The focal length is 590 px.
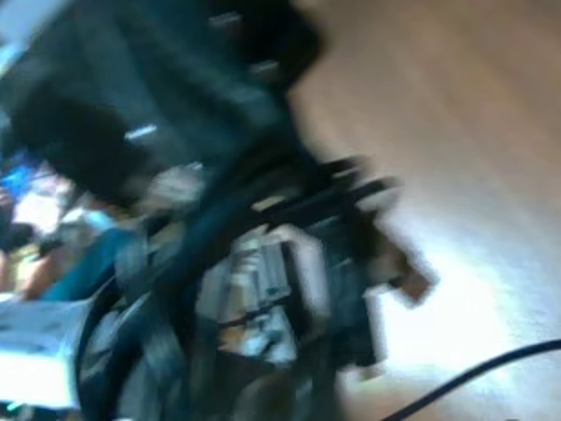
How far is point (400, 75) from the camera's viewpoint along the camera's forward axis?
0.56 m

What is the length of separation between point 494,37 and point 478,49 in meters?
0.02

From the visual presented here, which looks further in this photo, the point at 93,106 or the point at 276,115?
the point at 93,106

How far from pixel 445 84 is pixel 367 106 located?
0.406ft

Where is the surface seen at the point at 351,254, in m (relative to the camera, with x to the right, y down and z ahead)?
(0.019, 0.012, 0.157)

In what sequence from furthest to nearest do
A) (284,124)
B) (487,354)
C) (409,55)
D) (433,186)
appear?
(409,55) → (433,186) → (487,354) → (284,124)

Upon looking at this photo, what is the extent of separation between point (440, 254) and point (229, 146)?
0.29 metres

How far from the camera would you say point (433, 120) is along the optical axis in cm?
48.5

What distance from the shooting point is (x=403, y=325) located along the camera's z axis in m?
0.42

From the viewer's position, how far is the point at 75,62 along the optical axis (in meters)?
0.18

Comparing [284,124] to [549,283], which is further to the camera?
[549,283]

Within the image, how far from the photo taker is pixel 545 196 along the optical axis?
0.34 metres

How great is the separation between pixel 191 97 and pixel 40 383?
12.12 inches

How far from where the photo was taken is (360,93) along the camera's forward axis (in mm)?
626

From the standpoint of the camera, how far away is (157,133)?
0.542ft

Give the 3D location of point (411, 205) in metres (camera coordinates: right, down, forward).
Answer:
(0.106, -0.004, 0.466)

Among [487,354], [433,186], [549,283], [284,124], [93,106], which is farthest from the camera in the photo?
[433,186]

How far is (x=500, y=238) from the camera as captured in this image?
365mm

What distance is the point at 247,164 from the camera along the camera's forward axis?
15.1cm

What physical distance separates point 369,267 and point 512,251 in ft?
0.74

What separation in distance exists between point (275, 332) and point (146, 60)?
387 mm

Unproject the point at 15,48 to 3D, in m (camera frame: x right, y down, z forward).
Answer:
(-0.078, -0.049, 0.192)

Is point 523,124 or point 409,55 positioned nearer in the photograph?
point 523,124
